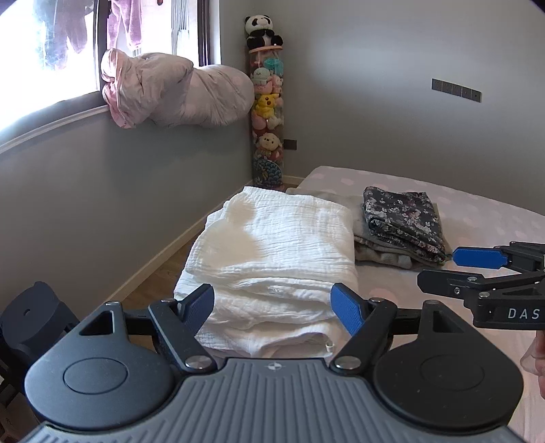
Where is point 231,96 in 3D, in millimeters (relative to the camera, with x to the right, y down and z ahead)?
(-269, -838, 1452)

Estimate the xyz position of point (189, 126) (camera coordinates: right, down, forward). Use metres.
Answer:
(-0.506, -0.609, 1.371)

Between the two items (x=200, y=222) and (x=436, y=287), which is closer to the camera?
(x=436, y=287)

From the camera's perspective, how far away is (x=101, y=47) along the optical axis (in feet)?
2.459

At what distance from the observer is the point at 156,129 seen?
1.146 m

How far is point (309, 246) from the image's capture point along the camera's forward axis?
32.6 cm

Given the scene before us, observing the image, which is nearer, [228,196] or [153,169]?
[153,169]

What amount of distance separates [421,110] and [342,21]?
3.037 feet

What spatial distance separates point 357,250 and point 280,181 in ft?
5.520

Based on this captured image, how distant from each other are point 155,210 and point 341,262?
1236mm

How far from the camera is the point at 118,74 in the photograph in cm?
72.9

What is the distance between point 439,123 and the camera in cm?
153.3

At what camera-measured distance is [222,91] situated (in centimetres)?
138.6

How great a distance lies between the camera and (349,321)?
108 millimetres

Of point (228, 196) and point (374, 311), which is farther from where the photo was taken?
point (228, 196)

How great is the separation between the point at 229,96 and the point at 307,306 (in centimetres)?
151.5

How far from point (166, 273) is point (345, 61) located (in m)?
1.948

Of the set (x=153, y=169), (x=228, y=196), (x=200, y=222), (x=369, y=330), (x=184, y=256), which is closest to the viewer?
(x=369, y=330)

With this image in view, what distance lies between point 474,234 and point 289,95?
1.749m

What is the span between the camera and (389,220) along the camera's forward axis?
58.6 cm

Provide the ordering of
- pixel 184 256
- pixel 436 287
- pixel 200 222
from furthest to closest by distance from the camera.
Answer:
pixel 200 222 → pixel 184 256 → pixel 436 287

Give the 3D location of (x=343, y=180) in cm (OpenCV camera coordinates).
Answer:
(31.5, -21.7, 111.8)

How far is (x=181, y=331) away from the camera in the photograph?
0.246ft
